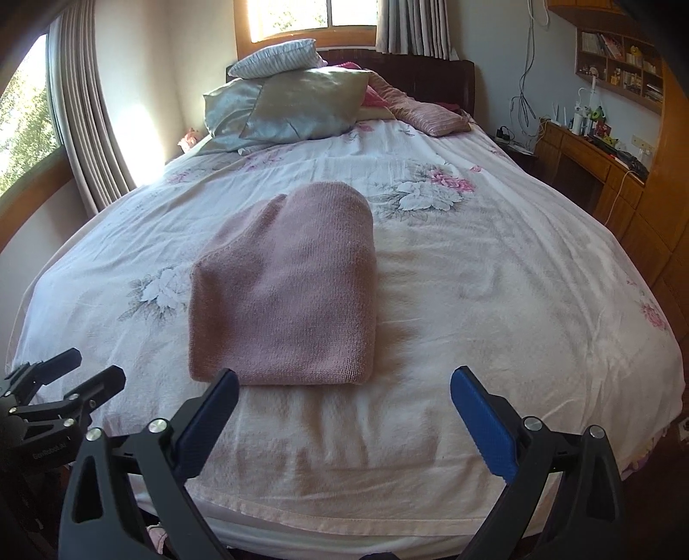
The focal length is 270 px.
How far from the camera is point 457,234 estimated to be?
0.399m

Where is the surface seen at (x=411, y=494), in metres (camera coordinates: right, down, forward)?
(0.061, 0.185, 0.183)

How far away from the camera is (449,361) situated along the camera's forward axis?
255mm

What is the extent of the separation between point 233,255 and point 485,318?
0.312m

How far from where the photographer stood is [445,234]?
400mm

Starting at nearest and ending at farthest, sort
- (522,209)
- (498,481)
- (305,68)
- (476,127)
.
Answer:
1. (498,481)
2. (522,209)
3. (305,68)
4. (476,127)

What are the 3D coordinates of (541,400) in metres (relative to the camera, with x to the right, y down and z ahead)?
(0.211, 0.116, 0.206)

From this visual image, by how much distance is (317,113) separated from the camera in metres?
0.818

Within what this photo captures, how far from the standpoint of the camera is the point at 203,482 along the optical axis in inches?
7.46

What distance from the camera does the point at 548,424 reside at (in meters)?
0.188

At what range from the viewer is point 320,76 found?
80.8 cm

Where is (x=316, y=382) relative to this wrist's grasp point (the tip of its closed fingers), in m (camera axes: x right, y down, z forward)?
(-0.027, 0.046, 0.103)

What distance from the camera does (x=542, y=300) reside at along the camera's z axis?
0.296 metres

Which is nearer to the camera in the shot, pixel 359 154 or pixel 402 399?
pixel 402 399

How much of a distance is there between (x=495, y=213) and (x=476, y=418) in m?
0.493

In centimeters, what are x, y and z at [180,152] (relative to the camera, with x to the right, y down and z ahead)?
(-133.8, -114.0, 160.4)

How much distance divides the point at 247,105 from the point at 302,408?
112.8 centimetres

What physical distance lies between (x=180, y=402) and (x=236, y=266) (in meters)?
0.173

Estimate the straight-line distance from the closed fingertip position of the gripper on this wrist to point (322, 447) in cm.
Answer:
13.9

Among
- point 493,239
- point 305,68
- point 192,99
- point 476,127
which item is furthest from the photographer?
point 192,99

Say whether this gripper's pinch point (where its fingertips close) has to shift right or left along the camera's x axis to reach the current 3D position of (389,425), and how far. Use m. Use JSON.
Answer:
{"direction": "right", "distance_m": 0.042}

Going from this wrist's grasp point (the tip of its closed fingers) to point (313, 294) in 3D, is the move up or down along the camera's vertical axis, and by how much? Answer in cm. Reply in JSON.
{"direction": "up", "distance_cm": 3.5}

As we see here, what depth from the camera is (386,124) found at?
963 mm

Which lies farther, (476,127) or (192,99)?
(192,99)

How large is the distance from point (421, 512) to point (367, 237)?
0.973 feet

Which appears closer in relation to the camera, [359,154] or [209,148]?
[359,154]

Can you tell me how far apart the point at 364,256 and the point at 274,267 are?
0.099 m
